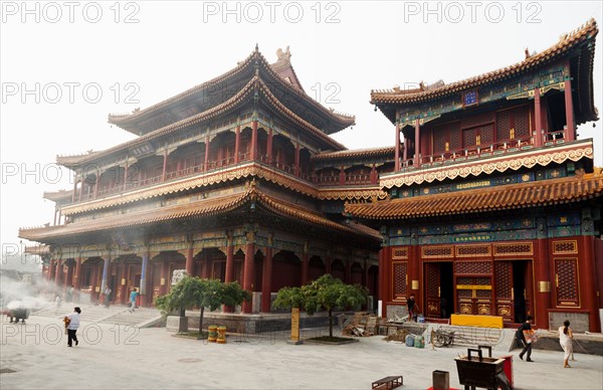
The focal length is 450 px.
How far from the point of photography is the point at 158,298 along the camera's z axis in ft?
59.7

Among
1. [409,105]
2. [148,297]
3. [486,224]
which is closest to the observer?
[486,224]

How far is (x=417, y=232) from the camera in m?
19.5

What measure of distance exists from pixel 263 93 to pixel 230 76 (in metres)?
3.39

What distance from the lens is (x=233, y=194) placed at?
929 inches

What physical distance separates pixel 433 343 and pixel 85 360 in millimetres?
10968

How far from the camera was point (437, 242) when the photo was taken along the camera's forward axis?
18.9 meters

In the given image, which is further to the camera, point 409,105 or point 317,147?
point 317,147

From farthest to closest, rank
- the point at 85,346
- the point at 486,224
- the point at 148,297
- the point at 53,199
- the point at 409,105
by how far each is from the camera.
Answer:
1. the point at 53,199
2. the point at 148,297
3. the point at 409,105
4. the point at 486,224
5. the point at 85,346

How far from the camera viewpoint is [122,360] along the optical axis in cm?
1194

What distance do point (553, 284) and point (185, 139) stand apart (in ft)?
67.9

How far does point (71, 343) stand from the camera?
14.6 metres

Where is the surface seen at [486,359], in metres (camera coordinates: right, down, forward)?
(3.40, 3.01, 8.22)

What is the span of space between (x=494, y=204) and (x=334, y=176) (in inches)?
500

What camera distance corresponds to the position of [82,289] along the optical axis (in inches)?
1240

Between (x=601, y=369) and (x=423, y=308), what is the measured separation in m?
7.49

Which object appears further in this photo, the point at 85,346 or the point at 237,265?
the point at 237,265

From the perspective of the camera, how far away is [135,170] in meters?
32.0

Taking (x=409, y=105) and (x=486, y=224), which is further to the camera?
(x=409, y=105)

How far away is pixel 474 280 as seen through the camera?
59.2 feet

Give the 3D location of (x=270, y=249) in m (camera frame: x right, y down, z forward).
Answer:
(-1.47, 2.63, 21.50)

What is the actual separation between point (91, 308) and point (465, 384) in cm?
2484

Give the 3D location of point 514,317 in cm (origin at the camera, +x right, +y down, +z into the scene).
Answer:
(800, 459, 1688)
